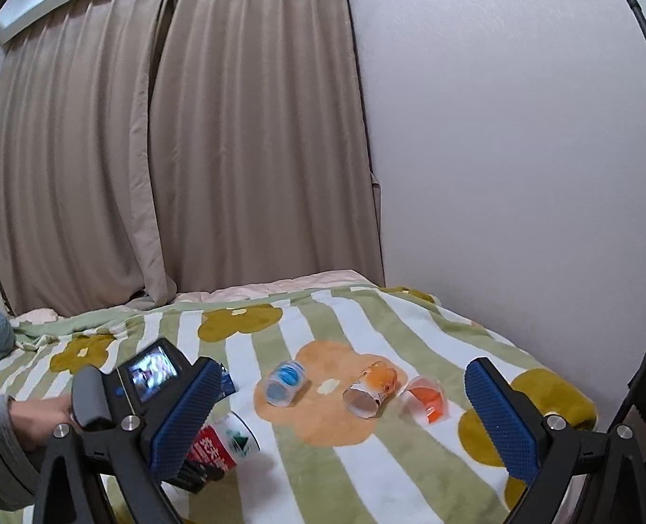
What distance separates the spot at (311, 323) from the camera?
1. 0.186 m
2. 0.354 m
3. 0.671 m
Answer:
3
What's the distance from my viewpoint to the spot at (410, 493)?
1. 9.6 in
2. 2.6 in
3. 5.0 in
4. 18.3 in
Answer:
1
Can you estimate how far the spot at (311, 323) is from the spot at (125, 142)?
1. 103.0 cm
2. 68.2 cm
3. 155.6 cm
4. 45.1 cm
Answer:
1
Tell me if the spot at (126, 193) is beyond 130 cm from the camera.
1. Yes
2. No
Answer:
2
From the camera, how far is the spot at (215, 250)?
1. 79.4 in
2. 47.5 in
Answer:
2
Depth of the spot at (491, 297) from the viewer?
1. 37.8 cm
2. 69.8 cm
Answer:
2
